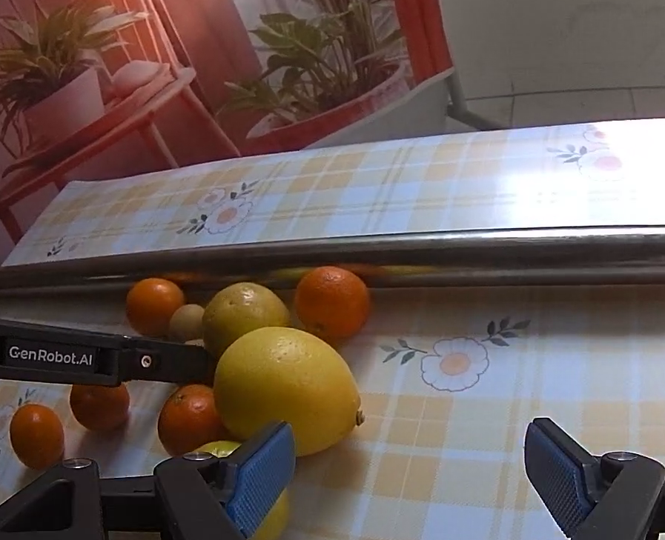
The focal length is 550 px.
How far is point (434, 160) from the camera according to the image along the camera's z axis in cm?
36.9

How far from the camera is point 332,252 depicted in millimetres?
286

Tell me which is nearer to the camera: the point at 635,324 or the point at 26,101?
the point at 635,324

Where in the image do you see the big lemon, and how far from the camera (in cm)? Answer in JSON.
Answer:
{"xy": [287, 389], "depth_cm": 21.1}

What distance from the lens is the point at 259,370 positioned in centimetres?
21.7

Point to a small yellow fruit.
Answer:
(272, 515)

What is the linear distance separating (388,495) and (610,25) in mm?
1246

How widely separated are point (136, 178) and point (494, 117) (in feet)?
3.157

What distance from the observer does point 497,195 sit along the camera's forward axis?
31.6cm

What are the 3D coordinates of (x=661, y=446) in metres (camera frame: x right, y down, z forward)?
(0.124, 0.067, 0.176)

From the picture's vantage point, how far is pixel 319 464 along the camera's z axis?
232 millimetres

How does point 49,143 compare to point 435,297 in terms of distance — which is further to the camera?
point 49,143

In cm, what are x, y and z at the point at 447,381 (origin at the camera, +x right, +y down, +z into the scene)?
(5.0, 4.9, 23.8)

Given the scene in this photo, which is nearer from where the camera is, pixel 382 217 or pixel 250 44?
pixel 382 217

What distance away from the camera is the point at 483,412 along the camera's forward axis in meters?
0.220

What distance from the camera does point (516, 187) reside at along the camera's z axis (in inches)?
12.41

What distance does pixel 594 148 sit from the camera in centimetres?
31.9

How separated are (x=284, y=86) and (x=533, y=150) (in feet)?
2.400

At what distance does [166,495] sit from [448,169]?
30.9 centimetres
